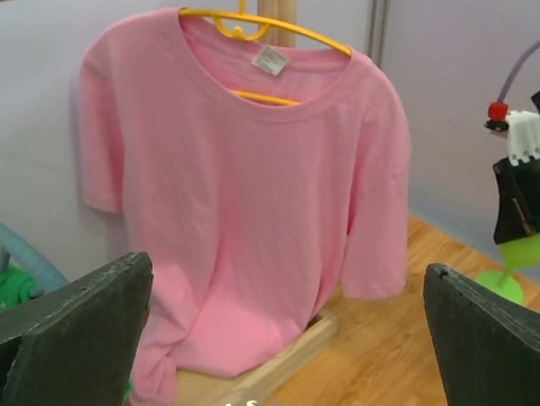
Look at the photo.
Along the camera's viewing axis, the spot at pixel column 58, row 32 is 0.56m out.
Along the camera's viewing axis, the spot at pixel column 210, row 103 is 0.56m out.
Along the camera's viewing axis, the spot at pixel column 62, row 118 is 0.61m out.
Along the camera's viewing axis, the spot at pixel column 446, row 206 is 0.99m out.
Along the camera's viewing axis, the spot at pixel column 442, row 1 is 0.81m out.
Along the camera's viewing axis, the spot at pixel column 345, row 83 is 0.51m out.
